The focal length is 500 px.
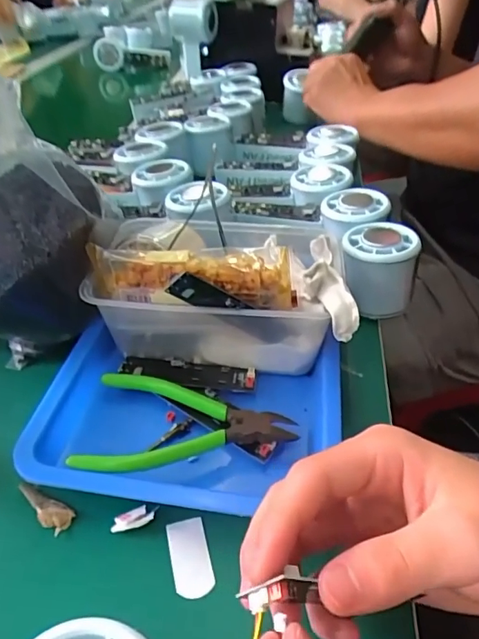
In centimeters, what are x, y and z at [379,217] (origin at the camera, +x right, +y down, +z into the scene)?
(11.4, -8.3, 40.4)

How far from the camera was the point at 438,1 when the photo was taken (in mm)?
1020

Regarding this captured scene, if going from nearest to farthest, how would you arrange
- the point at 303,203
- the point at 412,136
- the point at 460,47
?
1. the point at 303,203
2. the point at 412,136
3. the point at 460,47

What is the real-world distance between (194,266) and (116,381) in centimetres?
9.1

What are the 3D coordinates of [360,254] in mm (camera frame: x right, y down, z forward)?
(89, -47, 365)

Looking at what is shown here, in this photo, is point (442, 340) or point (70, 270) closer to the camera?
point (70, 270)

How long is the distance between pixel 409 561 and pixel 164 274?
203 mm

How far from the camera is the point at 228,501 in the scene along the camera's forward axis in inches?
9.76

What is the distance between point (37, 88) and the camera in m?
1.305

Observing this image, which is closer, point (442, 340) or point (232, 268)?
point (232, 268)

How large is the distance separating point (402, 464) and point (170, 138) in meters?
0.450

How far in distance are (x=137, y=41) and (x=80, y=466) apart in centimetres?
104.5

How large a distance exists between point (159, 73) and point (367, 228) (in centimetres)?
84.0

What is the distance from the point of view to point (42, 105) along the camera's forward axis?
1.373 meters

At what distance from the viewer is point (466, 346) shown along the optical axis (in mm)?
627

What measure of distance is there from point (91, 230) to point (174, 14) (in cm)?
62.4

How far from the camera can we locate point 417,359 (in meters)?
0.606

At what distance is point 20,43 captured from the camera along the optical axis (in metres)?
1.245

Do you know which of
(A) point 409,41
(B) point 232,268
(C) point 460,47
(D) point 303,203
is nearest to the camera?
(B) point 232,268

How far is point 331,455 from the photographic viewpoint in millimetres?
197

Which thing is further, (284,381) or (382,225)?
(382,225)

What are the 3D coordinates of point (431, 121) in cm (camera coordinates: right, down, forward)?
(19.0, -19.7, 49.5)

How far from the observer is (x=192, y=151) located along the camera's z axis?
0.572 metres
